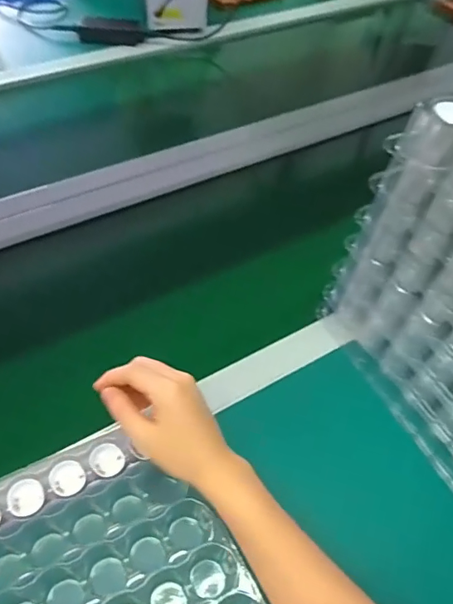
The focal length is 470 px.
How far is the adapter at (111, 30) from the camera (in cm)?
97.5
